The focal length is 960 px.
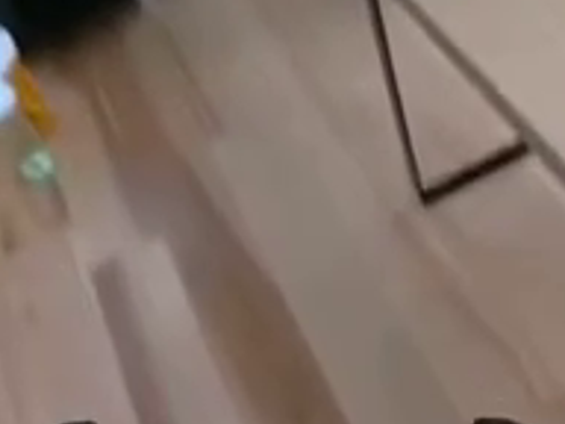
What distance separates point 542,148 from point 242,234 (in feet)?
0.76

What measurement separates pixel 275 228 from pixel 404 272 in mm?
75

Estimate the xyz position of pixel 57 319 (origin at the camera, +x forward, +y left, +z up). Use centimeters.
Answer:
(49.3, 11.9, -5.6)

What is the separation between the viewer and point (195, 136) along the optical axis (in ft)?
1.82

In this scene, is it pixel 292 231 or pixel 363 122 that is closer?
pixel 292 231

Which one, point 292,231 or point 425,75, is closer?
point 292,231

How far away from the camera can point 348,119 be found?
1.733 ft

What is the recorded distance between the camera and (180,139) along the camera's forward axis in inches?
21.88

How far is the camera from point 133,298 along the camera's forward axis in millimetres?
488

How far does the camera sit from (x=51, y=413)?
1.494ft

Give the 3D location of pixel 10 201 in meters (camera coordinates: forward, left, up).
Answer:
(0.564, 0.163, 0.006)

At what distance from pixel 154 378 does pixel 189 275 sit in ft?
0.20

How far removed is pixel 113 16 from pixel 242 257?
0.25 m

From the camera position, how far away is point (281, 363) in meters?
0.44

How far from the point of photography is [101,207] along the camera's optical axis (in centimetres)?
53.8

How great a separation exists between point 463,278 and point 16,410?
0.741 ft

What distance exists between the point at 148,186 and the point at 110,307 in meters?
0.08

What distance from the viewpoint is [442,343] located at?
1.387ft

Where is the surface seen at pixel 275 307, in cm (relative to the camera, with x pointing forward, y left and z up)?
(46.0, 0.4, -4.6)

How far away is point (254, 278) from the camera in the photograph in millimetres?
475
